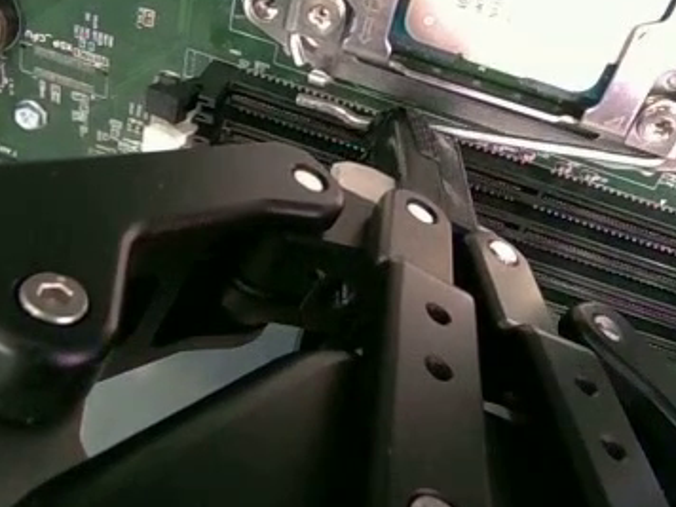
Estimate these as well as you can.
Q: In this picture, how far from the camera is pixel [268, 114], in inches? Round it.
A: 6 in
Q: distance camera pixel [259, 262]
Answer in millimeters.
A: 110 mm
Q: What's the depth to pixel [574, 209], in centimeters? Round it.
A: 16 cm
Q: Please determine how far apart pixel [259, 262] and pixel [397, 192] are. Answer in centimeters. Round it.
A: 3 cm
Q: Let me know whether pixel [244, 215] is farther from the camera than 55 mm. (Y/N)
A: Y
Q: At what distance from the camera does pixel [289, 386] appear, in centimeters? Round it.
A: 9 cm
